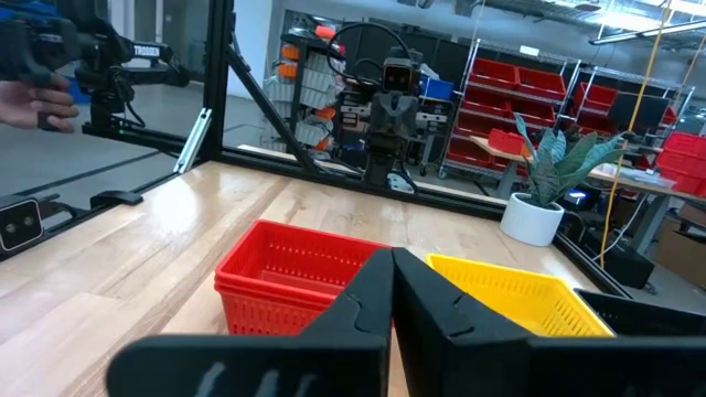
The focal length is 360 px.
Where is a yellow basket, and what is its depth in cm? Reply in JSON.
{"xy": [531, 297], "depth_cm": 37.8}
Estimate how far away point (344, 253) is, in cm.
38.1
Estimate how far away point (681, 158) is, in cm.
219.5
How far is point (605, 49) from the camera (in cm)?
382.6
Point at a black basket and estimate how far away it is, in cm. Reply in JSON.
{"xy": [635, 319], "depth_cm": 38.2}
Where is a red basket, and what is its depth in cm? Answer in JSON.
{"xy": [541, 83], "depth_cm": 354.3}
